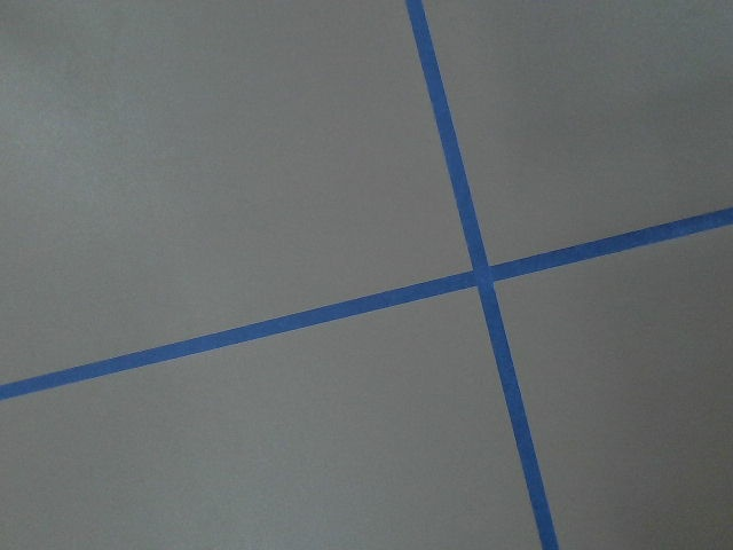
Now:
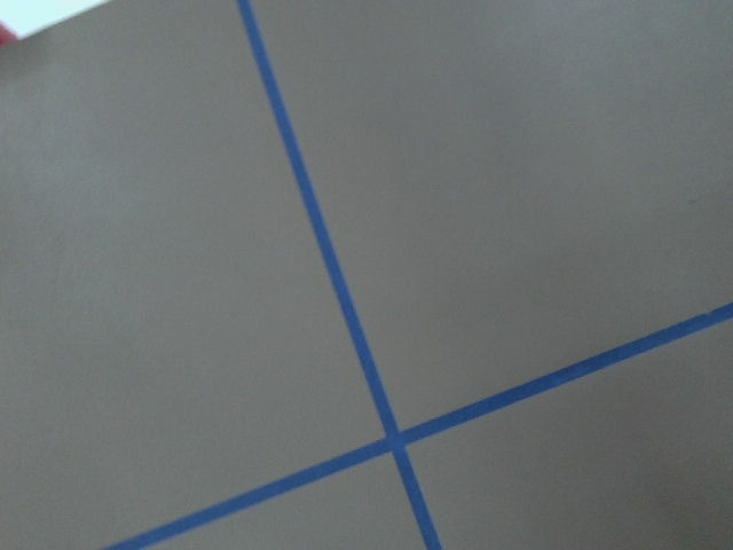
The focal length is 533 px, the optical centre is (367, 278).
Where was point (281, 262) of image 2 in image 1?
[377, 60]
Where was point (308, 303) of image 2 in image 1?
[403, 110]
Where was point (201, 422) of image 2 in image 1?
[269, 231]
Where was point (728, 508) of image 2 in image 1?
out of view
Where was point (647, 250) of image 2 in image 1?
out of view
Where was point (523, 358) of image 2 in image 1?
[646, 200]
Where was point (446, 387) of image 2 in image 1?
[549, 224]
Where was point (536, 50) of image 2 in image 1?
out of view
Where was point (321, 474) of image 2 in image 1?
[395, 302]
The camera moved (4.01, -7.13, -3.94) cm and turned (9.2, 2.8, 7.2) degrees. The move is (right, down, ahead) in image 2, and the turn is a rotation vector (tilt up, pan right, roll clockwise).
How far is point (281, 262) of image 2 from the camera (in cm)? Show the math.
Same point in image 1: (377, 60)
Lens distortion: small
With the camera's turn undone = (377, 60) rotated by (-9.2, -2.8, -7.2) degrees = (330, 156)
Parallax in y = 156 - 262 = -106 px
Pixels from centre = 156 - 278 = -122 px
Depth = (focal length * move down - pixels from centre * move ahead) / parallax = (533 * (-7.13) - (-122) * (-3.94)) / (-106) = (-3800.29 - 480.68) / (-106) = -4280.97 / (-106) = 40.4 cm
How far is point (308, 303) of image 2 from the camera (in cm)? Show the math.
Same point in image 1: (403, 110)
Lens distortion: small
With the camera's turn undone = (403, 110) rotated by (-9.2, -2.8, -7.2) degrees = (361, 199)
Parallax in y = 199 - 303 = -104 px
Pixels from centre = 199 - 278 = -79 px
Depth = (focal length * move down - pixels from centre * move ahead) / parallax = (533 * (-7.13) - (-79) * (-3.94)) / (-104) = (-3800.29 - 311.26) / (-104) = -4111.55 / (-104) = 39.5 cm
